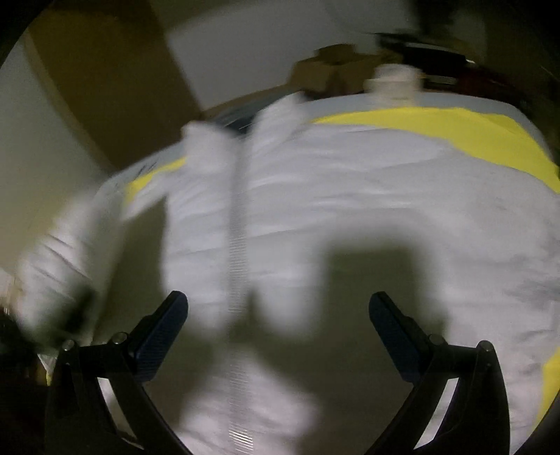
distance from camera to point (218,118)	127.7 cm
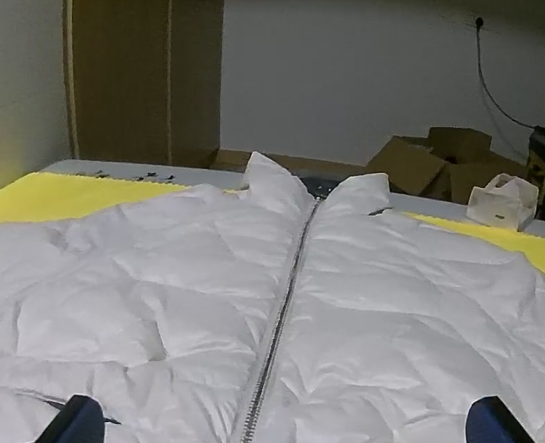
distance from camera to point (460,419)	26.7 cm
